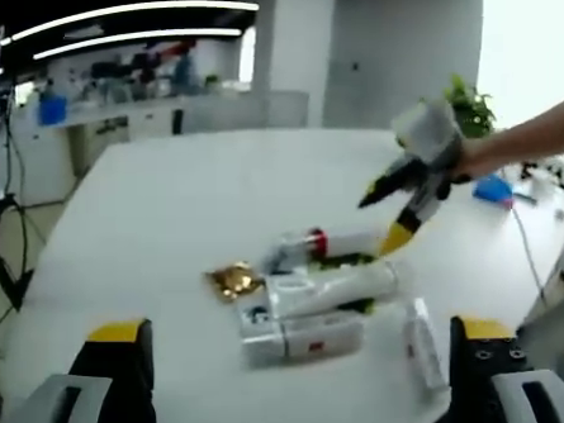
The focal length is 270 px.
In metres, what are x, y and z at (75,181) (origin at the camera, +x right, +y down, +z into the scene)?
(-2.165, -0.297, 2.188)

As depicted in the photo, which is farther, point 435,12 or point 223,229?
point 435,12

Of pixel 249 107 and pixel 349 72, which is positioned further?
pixel 349 72

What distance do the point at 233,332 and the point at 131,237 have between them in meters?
0.26

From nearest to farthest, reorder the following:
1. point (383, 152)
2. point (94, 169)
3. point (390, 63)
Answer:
point (94, 169) < point (383, 152) < point (390, 63)

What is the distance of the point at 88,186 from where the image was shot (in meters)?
0.57

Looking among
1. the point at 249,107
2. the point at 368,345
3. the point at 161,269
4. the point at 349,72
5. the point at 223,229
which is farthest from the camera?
the point at 349,72

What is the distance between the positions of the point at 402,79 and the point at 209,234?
2.85m

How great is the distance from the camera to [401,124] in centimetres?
28.8

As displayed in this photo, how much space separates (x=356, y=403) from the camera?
0.629 ft

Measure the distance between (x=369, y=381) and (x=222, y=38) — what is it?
598.6 centimetres

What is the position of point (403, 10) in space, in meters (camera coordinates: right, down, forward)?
(1.303, -2.192, 2.102)

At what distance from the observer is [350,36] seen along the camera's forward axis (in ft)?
9.39

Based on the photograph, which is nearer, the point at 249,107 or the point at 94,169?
the point at 94,169

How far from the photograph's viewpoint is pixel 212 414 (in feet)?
0.58

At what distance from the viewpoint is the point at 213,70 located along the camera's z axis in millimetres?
4796

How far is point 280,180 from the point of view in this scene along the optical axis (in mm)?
645

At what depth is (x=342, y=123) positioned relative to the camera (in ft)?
11.07

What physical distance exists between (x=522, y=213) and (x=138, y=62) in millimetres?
5526

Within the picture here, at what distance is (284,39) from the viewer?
236.9 cm

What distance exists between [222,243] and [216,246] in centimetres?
1.1

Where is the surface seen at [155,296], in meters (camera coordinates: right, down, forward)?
(-0.158, 0.106, 0.297)

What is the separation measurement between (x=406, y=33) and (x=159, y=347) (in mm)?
3185
